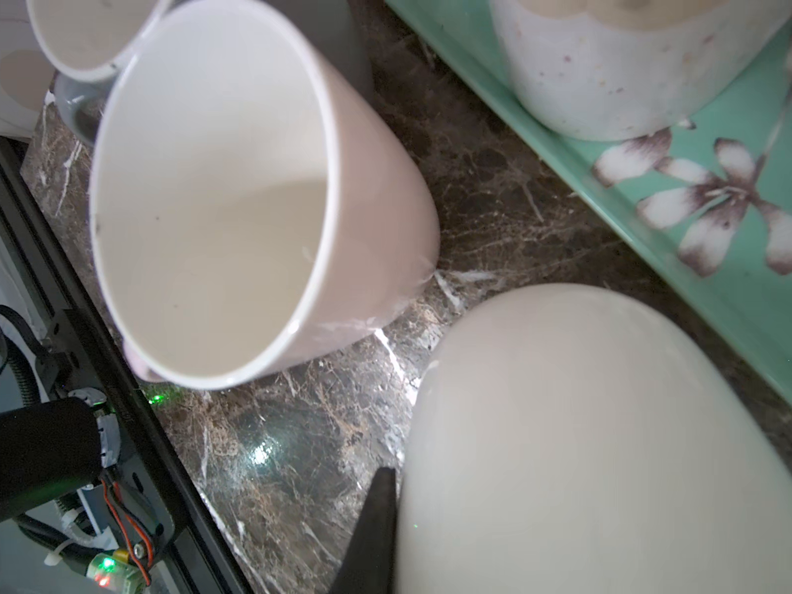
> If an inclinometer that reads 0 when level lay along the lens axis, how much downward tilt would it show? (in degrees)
65
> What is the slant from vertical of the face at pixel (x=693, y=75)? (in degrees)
0
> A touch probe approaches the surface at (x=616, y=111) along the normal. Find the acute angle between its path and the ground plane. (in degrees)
2
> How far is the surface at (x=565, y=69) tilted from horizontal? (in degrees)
89
